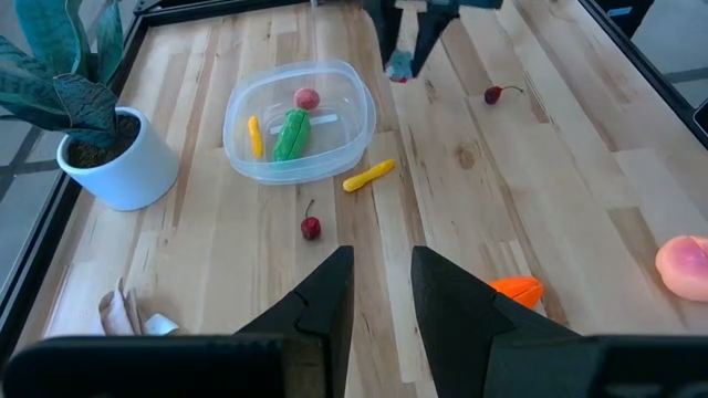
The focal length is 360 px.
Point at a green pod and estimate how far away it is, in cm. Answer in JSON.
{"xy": [290, 132], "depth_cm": 43.4}
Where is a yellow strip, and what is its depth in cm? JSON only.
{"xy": [367, 175], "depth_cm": 40.0}
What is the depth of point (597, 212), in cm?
35.7
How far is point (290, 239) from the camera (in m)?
0.377
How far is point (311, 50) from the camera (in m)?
0.560
